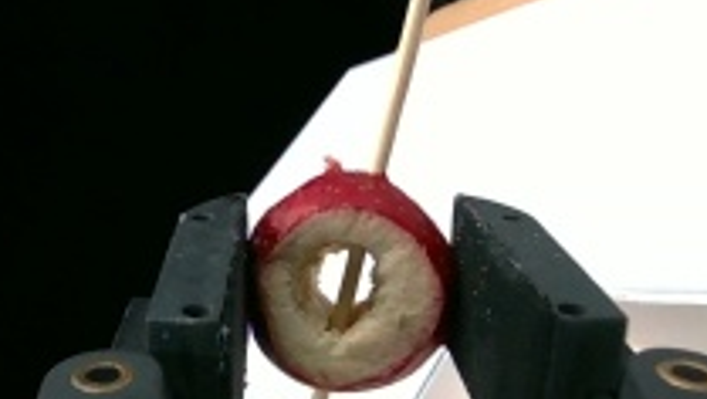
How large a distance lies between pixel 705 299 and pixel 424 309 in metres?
0.142

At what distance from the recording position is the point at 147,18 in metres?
1.426

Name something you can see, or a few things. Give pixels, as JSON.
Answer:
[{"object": "skewer", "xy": [411, 28]}, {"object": "cored red fruit", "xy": [350, 295]}]

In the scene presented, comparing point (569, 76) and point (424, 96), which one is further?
point (424, 96)

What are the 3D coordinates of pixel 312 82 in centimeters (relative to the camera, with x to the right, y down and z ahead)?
(-9.4, -26.0, 164.5)

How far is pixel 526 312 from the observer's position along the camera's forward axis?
77 mm

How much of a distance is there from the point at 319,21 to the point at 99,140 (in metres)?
0.576

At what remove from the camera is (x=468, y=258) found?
9.3 centimetres

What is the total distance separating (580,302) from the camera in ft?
0.239

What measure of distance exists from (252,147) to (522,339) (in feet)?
4.913

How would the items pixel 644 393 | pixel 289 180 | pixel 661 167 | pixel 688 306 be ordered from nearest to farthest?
pixel 644 393 < pixel 688 306 < pixel 661 167 < pixel 289 180

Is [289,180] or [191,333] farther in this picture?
[289,180]

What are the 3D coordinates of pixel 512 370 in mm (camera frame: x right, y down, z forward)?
(17, 18, 79)

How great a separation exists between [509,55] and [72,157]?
1.077m

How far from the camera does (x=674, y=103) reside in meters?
0.302

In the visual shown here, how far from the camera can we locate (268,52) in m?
1.588

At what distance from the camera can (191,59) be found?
1.483m

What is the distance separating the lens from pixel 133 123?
140.3 centimetres
